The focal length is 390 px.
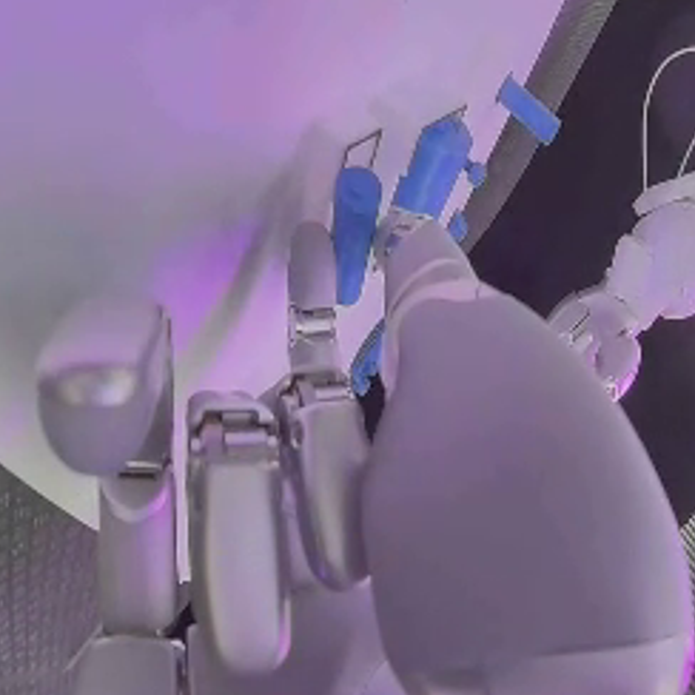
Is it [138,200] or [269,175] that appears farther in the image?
[269,175]

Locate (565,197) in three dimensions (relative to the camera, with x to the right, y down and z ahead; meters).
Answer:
(0.459, -0.258, 0.713)

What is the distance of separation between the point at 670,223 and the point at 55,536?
473mm

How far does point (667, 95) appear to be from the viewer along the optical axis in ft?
1.641

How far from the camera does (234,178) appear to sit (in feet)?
0.315

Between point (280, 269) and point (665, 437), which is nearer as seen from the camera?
point (280, 269)

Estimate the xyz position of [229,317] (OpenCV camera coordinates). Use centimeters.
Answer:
(-4.2, -0.8, 13.4)

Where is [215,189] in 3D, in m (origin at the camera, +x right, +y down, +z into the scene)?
(-0.034, -0.032, 0.093)

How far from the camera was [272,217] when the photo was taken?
0.120m

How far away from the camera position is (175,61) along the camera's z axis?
6.3 centimetres

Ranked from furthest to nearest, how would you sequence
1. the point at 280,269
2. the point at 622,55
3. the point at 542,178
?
the point at 542,178 → the point at 622,55 → the point at 280,269

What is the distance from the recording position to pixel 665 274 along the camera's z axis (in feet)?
0.922

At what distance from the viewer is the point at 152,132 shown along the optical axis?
0.225 ft

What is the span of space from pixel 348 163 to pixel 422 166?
0.107 ft

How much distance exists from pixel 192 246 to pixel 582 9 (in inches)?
17.50

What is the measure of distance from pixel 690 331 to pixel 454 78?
1.017 metres

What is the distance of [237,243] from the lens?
114 mm

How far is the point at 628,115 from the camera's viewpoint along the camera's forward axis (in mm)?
555

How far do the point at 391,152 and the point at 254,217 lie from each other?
0.169 feet

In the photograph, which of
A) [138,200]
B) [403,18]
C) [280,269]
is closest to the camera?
[138,200]

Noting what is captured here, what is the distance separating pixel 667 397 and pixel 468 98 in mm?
1040

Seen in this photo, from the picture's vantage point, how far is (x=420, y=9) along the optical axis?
0.361 ft

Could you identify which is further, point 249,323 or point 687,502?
point 687,502
